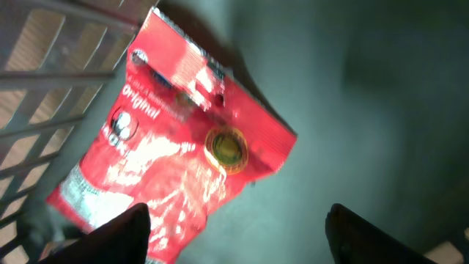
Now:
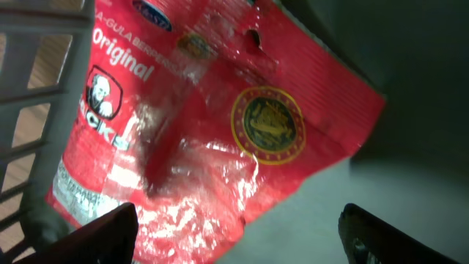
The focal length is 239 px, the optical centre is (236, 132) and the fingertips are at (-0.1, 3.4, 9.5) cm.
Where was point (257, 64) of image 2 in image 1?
[221, 113]
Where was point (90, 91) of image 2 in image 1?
[115, 122]
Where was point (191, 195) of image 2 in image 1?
[173, 191]
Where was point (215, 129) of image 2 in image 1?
[194, 149]
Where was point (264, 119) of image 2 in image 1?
[224, 145]
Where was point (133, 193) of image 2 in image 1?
[132, 190]
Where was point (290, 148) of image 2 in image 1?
[238, 163]
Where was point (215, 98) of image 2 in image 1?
[196, 131]
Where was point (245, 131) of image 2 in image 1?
[212, 151]
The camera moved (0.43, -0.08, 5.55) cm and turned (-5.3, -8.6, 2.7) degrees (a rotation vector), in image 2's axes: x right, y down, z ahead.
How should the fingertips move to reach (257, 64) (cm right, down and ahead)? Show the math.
Same point in image 1: (221, 113)
Lens distortion: small
With the camera's turn undone = (221, 113) rotated by (5.3, 8.6, -2.7) degrees = (256, 90)
Parallax in y = 90 − 64 = 26 px
Pixels from centre = 90 − 132 = -42 px
Depth = (focal length × move down − pixels from centre × move ahead) / parallax = (239 × (-0.08) − (-42) × 5.55) / 26 = (-19.12 − (-233.1)) / 26 = 213.98 / 26 = 8.2 cm
Right of the camera = (x − centre x) × depth / focal length = (257 − 236) × 8.2 / 239 = 0.7 cm
Down from the camera = (y − centre y) × depth / focal length = (64 − 132) × 8.2 / 239 = -2.3 cm
Offset = (right, down, depth) − fingertips = (0.7, -2.3, 8.2) − (-0.1, 3.4, 9.5) = (0.8, -5.7, -1.3) cm
Between the fingers? no
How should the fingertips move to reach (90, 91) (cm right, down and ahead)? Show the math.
Same point in image 1: (115, 122)
Lens distortion: small
With the camera's turn undone = (115, 122) rotated by (5.3, 8.6, -2.7) degrees = (156, 106)
Parallax in x = 156 − 90 = 66 px
Pixels from centre = 156 − 236 = -80 px
Depth = (focal length × move right − pixels from centre × move ahead) / parallax = (239 × 0.43 − (-80) × 5.55) / 66 = (102.77 − (-444)) / 66 = 546.77 / 66 = 8.3 cm
Right of the camera = (x − centre x) × depth / focal length = (90 − 236) × 8.3 / 239 = -5.1 cm
Down from the camera = (y − centre y) × depth / focal length = (91 − 132) × 8.3 / 239 = -1.4 cm
Offset = (right, down, depth) − fingertips = (-5.1, -1.4, 8.3) − (-0.1, 3.4, 9.5) = (-5.0, -4.8, -1.2) cm
Between the fingers? no
